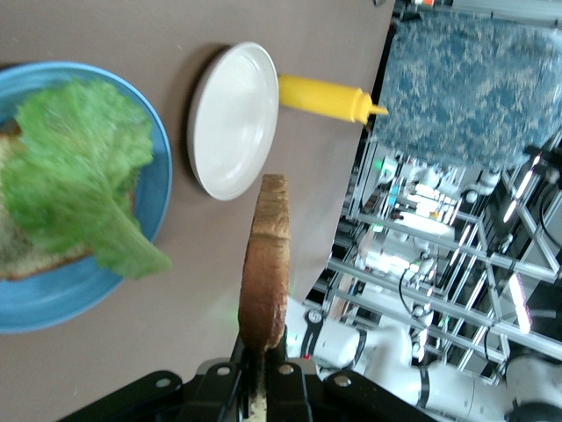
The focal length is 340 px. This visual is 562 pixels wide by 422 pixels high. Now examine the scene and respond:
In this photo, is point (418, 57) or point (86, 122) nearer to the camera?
point (86, 122)

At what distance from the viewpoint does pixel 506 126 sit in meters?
1.33

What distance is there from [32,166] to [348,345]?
0.88 meters

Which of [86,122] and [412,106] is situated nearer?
[86,122]

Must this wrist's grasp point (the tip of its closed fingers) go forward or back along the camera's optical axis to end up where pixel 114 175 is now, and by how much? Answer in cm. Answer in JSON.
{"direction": "forward", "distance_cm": 9.3}

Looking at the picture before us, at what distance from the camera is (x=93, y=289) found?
31.0 cm

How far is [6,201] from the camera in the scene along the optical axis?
0.699 feet

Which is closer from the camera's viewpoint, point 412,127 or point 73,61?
point 73,61

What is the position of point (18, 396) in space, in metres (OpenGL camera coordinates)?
(-0.231, -0.158, -0.294)

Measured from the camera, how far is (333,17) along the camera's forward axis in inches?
27.76

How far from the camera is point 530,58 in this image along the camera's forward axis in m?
1.25

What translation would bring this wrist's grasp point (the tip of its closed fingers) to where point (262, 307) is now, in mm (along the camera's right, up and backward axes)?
(2, 27, 36)

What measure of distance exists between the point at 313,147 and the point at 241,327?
78.0cm

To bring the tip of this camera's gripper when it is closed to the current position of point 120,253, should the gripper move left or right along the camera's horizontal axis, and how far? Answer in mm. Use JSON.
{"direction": "left", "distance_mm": 122}

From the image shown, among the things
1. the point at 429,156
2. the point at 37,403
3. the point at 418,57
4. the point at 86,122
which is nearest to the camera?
the point at 86,122

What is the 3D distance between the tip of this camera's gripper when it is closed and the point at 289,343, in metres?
0.82

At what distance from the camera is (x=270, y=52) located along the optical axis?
0.51m

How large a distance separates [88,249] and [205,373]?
22.1cm

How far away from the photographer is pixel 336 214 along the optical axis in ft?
4.96

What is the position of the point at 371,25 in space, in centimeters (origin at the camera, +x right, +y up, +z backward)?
(26.8, 57.6, -102.7)

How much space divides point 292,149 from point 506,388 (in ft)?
2.57

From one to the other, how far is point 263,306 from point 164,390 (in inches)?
1.68

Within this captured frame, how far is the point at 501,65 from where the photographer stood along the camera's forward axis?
4.209 ft

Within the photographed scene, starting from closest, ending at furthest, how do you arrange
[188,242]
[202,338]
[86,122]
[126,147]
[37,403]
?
[86,122] → [126,147] → [37,403] → [188,242] → [202,338]

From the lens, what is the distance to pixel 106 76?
25.6 cm

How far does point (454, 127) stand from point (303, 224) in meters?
0.84

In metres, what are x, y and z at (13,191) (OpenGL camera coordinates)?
(-0.171, 0.015, -0.214)
